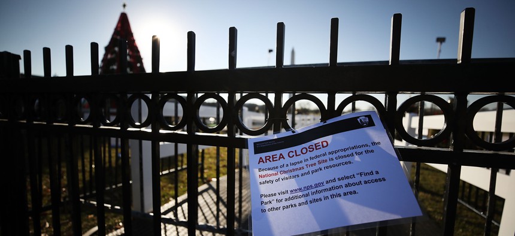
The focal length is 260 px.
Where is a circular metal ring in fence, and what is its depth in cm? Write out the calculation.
Position in the image: (436, 136)
Opposite edges: (395, 123), (453, 117)
Span in pixels = √((453 − 395)² + (123 − 117)²) = 58 px
True span ≈ 11.1 cm
Distance = focal length × true span / span in pixels = 260 × 11.1 / 58 = 49.8 cm
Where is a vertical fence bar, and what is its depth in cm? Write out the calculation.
Position in the image: (278, 66)
Opposite edges: (276, 132), (280, 22)
Span in pixels = √((280 − 276)² + (132 − 22)²) = 110 px
True span ≈ 23.7 cm
Distance = focal length × true span / span in pixels = 260 × 23.7 / 110 = 56.0 cm
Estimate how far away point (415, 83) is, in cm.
48.2
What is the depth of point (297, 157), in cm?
48.7
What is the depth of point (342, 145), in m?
0.47
